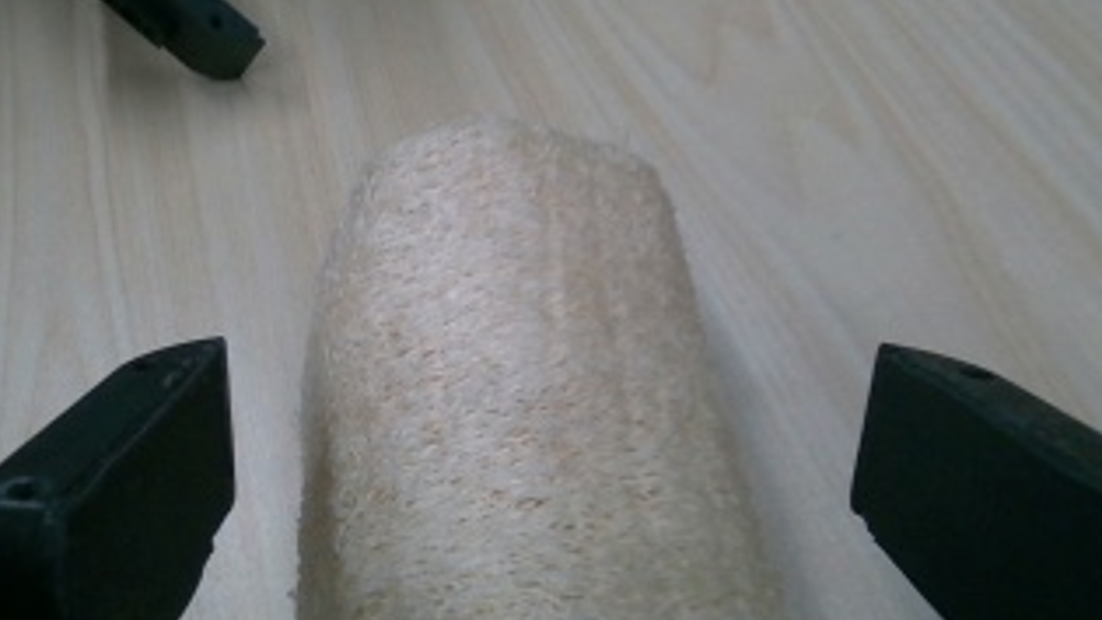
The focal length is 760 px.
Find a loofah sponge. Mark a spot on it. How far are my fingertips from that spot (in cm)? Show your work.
Where the fingertips would meet: pixel (527, 362), depth ≈ 11.2 cm
Loofah sponge: pixel (537, 590), depth ≈ 7.8 cm
Ahead = object depth - fingertip depth = 7.8 - 11.2 = -3.4 cm
Right of the fingertips ≈ -0.2 cm
Down from the fingertips ≈ 2.1 cm
Distance = √(ahead² + right² + down²) = √((-3.4)² + (-0.2)² + 2.1²) = 4.0 cm
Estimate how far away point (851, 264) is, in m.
0.162
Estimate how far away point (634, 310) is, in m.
0.100
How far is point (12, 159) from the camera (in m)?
0.202
